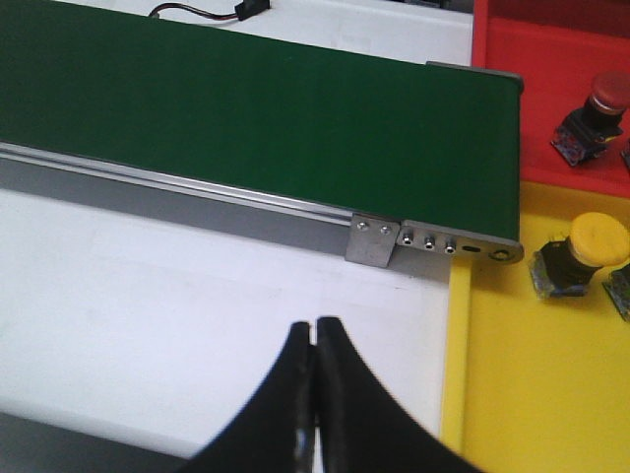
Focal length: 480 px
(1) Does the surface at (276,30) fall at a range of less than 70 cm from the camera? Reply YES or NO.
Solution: YES
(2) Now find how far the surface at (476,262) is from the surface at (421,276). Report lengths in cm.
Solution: Around 4.5 cm
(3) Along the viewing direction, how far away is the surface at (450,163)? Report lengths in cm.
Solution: Around 34.6 cm
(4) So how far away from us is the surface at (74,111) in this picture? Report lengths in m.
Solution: Around 0.362 m
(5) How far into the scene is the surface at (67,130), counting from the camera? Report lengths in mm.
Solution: Around 354 mm
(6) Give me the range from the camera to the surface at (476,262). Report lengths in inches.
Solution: Around 15.1 in
